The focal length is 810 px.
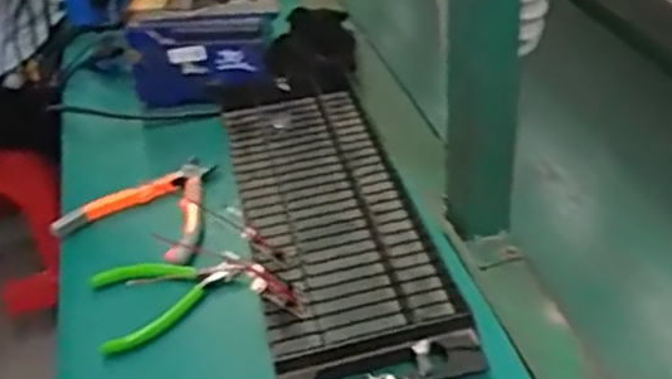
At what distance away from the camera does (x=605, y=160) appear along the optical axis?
75.4 centimetres

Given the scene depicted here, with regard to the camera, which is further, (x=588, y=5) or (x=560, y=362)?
(x=588, y=5)

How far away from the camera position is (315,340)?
22.58 inches

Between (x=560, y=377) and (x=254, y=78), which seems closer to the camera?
(x=560, y=377)

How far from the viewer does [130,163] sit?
32.04 inches

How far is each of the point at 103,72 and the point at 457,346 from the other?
24.47 inches

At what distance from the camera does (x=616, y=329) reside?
0.777 meters

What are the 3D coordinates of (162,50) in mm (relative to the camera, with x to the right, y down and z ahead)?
(-178, -143, 850)

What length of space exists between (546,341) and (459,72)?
0.195 metres

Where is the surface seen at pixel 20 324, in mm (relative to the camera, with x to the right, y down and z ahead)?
(-658, 282, 1727)

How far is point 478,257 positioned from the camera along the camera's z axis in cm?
62.9

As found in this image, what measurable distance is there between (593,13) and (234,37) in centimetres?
36.9

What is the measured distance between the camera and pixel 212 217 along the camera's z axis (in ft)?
2.307

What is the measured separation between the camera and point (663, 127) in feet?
2.401

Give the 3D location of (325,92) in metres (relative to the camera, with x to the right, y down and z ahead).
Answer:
(-0.011, -0.100, 0.837)

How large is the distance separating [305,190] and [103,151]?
227 mm

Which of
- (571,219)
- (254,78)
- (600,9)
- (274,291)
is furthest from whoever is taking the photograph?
(254,78)

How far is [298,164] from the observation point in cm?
74.9

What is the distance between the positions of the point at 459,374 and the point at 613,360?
0.316 m

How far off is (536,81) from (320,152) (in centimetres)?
20.8

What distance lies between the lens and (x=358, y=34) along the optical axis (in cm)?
95.5

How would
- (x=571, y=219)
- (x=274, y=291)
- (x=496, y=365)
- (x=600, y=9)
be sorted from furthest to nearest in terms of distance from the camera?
(x=571, y=219) → (x=600, y=9) → (x=274, y=291) → (x=496, y=365)

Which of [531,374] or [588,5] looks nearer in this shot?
[531,374]
